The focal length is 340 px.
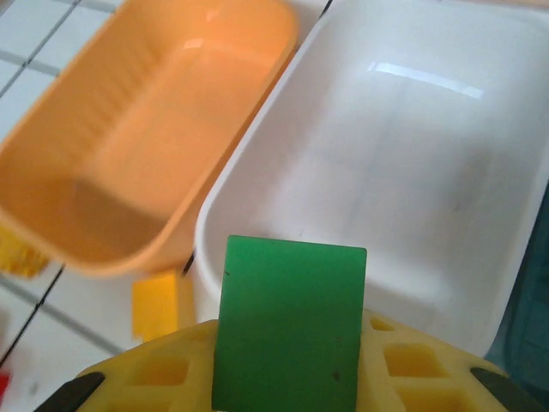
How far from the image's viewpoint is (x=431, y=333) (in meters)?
0.210

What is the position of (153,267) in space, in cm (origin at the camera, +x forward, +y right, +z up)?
(22.6, -8.1, -3.9)

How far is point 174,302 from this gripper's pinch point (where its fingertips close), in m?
0.144

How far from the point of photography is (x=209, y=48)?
0.329 meters

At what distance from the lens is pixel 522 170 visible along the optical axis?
192mm

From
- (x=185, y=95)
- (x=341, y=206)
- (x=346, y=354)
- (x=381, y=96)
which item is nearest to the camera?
(x=346, y=354)

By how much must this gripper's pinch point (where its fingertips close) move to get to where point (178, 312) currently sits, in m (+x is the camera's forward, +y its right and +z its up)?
(0.125, -0.064, -0.032)

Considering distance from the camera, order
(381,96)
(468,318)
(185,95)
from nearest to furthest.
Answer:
(468,318) → (381,96) → (185,95)

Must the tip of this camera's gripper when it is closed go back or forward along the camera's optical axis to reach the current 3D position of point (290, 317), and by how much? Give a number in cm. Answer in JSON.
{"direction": "back", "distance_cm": 2.1}

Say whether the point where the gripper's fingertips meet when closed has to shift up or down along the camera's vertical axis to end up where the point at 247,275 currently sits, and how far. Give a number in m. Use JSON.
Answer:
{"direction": "up", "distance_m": 0.020}

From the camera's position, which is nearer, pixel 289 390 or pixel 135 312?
pixel 289 390

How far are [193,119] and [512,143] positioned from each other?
0.820ft

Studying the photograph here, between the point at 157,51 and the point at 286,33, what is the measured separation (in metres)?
0.135

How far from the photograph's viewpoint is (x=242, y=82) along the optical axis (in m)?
0.312

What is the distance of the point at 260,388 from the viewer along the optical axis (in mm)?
70

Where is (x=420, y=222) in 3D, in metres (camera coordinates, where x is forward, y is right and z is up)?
(0.240, 0.104, -0.009)

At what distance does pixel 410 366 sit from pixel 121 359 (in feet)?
0.194

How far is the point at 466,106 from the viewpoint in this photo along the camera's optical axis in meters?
0.264

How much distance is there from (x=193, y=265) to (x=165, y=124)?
137mm

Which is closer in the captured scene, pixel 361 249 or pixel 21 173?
pixel 361 249

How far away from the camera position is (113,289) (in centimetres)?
26.2

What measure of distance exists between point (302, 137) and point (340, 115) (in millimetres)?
40

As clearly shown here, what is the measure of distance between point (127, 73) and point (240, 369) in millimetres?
310

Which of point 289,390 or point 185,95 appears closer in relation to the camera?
point 289,390

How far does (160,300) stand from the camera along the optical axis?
22.0cm

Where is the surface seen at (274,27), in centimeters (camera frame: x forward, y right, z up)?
(27.4, 0.0, 14.8)

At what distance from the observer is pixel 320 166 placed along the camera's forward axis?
269 mm
